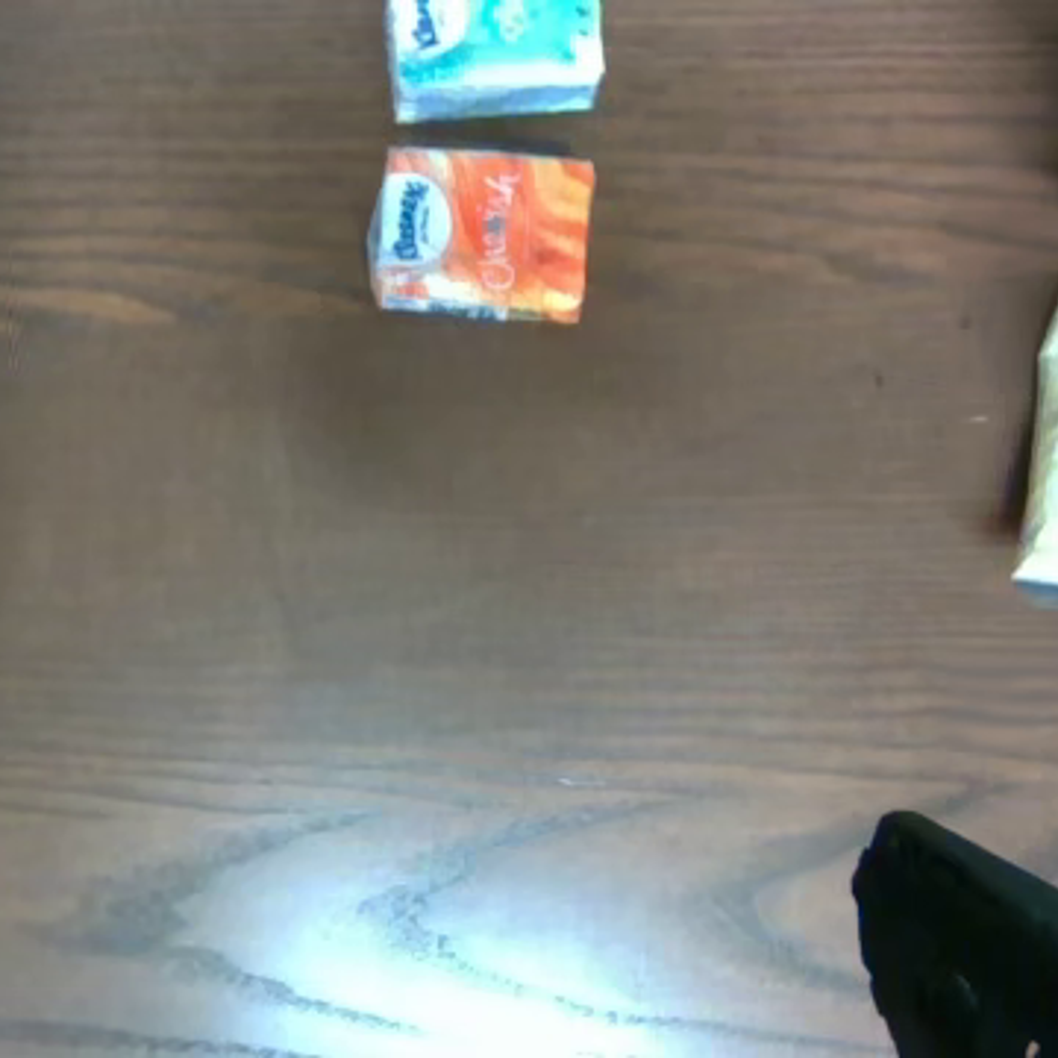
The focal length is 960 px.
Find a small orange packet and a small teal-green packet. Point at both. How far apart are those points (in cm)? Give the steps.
Small orange packet: at (483, 210), depth ≈ 32.8 cm
Small teal-green packet: at (489, 57), depth ≈ 33.3 cm
Difference across the image ≈ 5.6 cm
Depth difference = 33.3 - 32.8 = 0.5 cm
Straight-line distance = sqrt(difference across the image^2 + depth difference^2) = sqrt(5.6^2 + 0.5^2) = 5.6 cm
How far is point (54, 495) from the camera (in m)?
0.352
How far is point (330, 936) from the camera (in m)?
0.329
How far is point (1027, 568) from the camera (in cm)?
31.5
